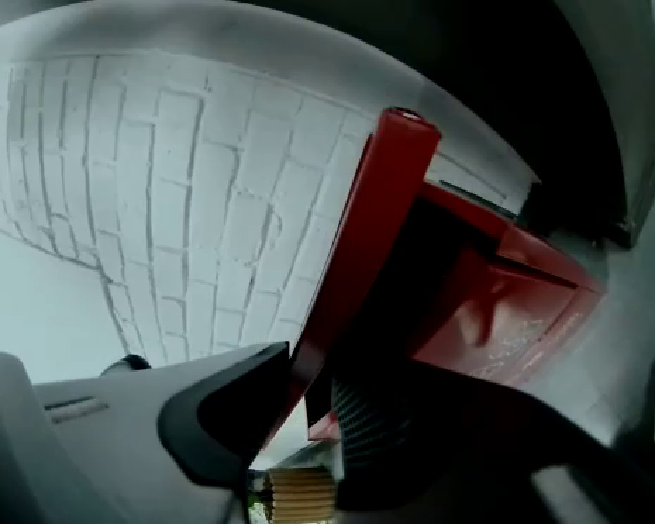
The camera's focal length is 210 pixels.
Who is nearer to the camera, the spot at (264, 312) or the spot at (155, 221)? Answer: The spot at (155, 221).
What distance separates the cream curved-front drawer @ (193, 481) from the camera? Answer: Not found.
